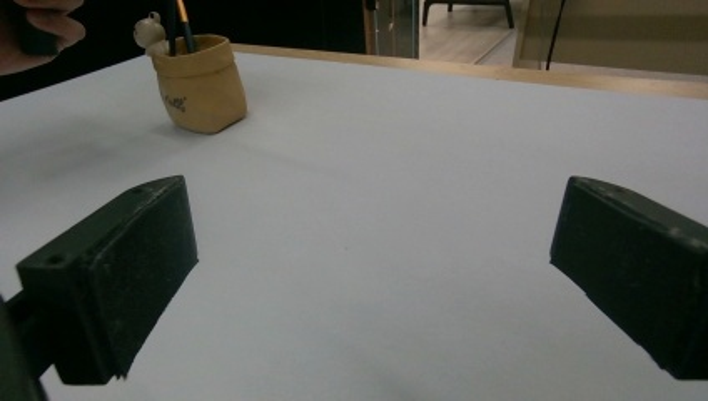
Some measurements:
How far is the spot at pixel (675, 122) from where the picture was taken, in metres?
0.277 m
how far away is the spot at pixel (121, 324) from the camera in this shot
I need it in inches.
2.5 in
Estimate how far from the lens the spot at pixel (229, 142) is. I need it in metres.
0.339 m
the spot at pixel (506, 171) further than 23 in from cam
no
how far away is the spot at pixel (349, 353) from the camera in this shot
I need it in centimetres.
16.1 cm
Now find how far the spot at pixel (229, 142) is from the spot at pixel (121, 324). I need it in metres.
0.296 m
